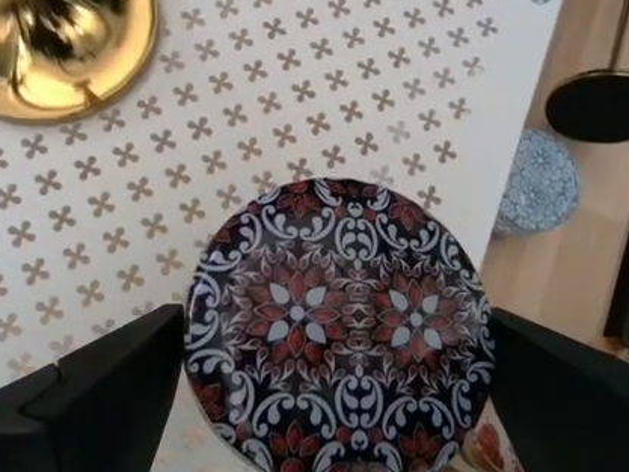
Prompt: The point at (x=82, y=6) vs the point at (x=373, y=334): is the first one nearer the camera? Yes or no?
Response: no

Prompt: How far away does the point at (x=77, y=281) sit from the point where this was shot (cm)? No need to be exact.
Response: I'd estimate 13 centimeters.

Prompt: Depth reading at the point at (x=175, y=374) (cm)? No need to be exact.
Response: About 10 centimeters from the camera.

Prompt: closer to camera: the point at (x=267, y=320) or the point at (x=118, y=153)?
Response: The point at (x=267, y=320) sits closer.

Prompt: The point at (x=263, y=335) — depth (cm)? No need to be exact.
Response: 9 centimeters, roughly.

Prompt: How far is the point at (x=373, y=334) away from the point at (x=77, y=281) (cm)? No need to be exact.
Response: Around 8 centimeters.

